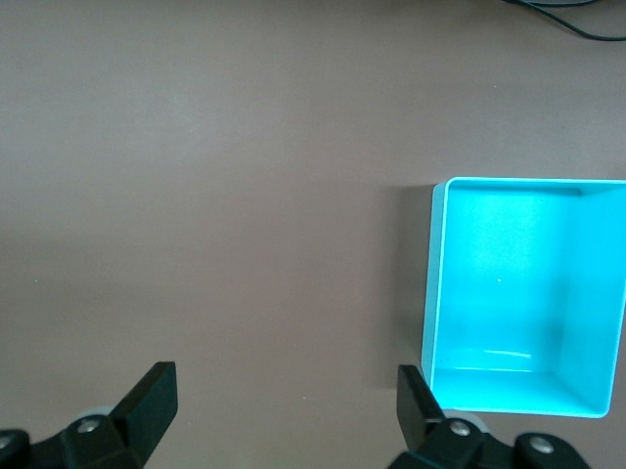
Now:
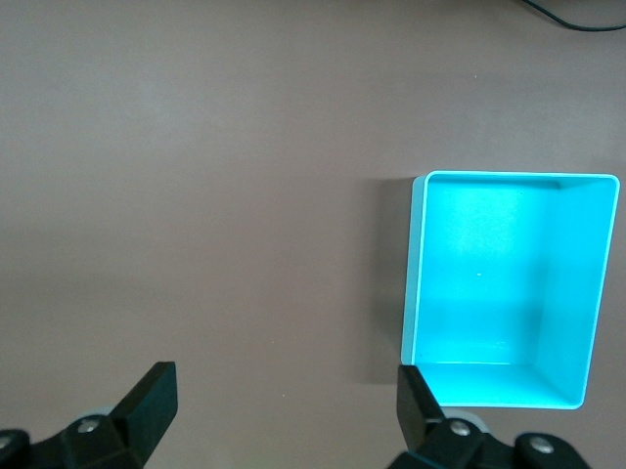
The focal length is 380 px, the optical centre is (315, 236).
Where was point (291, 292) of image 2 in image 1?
[313, 297]
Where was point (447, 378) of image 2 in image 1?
[468, 384]
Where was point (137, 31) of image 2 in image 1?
[170, 47]
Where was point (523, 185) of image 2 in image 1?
[544, 192]
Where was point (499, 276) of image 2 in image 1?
[520, 282]
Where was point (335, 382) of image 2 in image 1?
[355, 387]
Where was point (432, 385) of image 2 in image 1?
[453, 391]
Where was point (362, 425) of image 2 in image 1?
[382, 431]
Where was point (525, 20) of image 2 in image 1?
[544, 31]
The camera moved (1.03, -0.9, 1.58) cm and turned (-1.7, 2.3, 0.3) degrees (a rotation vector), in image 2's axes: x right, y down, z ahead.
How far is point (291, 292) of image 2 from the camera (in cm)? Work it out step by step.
In image 1: (313, 297)
Lens distortion: small
With the camera's turn undone = (313, 297) rotated by (1.7, -2.3, -0.3) degrees = (298, 286)
Parallax in x = 298 − 291 = 7 px, too small to triangulate
Depth ≈ 59.7 cm
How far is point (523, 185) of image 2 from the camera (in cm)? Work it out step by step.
In image 1: (544, 192)
Lens distortion: small
With the camera's turn undone = (544, 192) rotated by (1.7, -2.3, -0.3) degrees = (524, 181)
Parallax in y = 181 − 185 = -4 px, too small to triangulate
Depth ≈ 56.2 cm
